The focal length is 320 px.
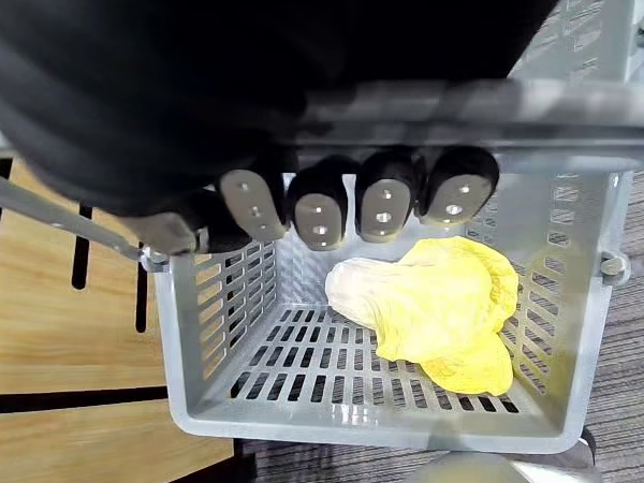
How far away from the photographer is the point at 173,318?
0.740 feet

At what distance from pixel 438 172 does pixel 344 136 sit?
0.023 meters

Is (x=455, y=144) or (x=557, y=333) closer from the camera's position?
(x=455, y=144)

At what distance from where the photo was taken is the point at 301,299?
1.364 ft

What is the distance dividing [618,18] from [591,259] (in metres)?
0.123

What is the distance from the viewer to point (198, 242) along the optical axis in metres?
0.090

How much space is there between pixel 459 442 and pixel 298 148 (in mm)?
234

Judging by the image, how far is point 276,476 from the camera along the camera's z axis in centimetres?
66.7

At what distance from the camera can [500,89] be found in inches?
2.47

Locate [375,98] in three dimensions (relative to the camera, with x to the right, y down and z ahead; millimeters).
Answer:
(10, -28, 64)

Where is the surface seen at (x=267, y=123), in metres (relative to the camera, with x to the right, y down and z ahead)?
(-0.011, -0.023, 0.064)

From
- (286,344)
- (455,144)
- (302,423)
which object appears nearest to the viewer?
(455,144)

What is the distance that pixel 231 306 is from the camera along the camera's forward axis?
29.3 centimetres

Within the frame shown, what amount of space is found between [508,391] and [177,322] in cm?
25.7

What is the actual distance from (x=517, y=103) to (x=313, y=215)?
48mm

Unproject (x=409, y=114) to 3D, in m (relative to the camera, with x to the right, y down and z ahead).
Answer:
(0.017, -0.025, 0.066)

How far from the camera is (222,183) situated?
7.5 centimetres

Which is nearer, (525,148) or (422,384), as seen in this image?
(525,148)

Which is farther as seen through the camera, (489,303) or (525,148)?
(489,303)

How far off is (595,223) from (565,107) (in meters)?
0.164

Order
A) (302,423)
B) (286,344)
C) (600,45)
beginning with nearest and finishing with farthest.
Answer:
(600,45), (302,423), (286,344)

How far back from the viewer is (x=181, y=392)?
23.8 centimetres

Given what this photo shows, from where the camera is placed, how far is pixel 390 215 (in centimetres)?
8.3
